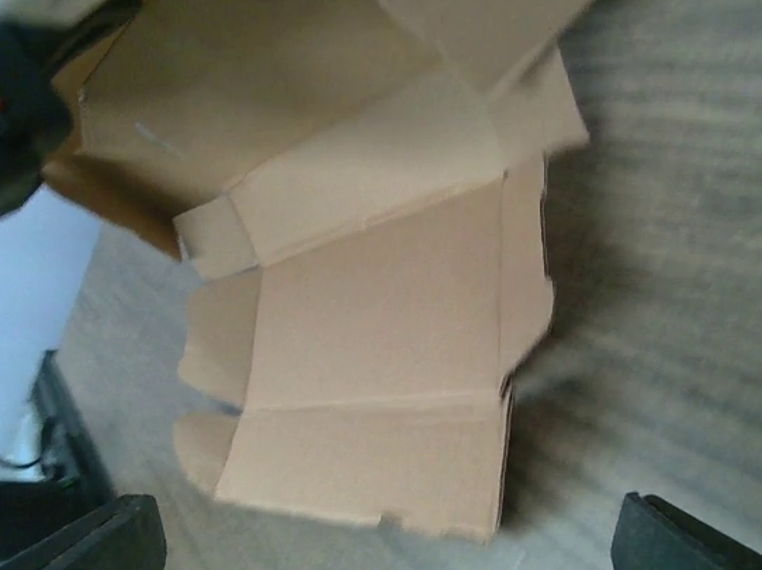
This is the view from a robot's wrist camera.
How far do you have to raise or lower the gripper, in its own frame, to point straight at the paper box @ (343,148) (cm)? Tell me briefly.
Move 3.7 centimetres up.
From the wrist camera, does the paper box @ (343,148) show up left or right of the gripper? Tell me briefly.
left
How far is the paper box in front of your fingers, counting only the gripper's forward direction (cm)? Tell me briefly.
That'd be 21.9 centimetres.
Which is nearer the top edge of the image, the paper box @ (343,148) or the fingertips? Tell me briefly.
The paper box @ (343,148) is closer to the top edge than the fingertips.
